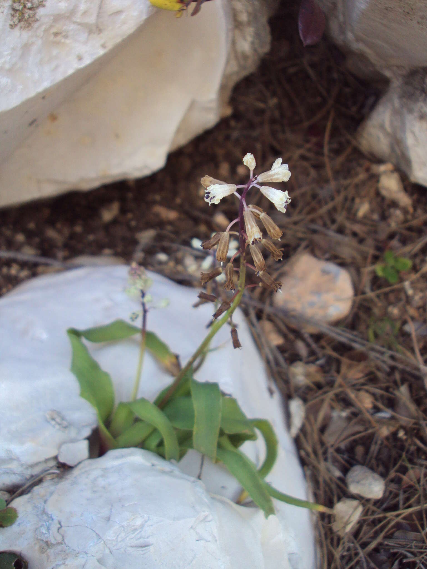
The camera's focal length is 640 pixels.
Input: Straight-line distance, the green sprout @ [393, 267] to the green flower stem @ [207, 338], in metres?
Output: Just about 0.15 metres.
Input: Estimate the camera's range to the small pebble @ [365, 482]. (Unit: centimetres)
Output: Depth: 29 centimetres.
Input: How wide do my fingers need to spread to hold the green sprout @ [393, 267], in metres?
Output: My estimate is 0.02 metres.
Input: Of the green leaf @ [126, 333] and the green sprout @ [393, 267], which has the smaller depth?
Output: The green leaf is nearer the lens.
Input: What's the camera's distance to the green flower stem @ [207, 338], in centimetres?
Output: Close to 24 centimetres.
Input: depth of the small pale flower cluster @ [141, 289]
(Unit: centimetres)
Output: I'd say 28 centimetres.
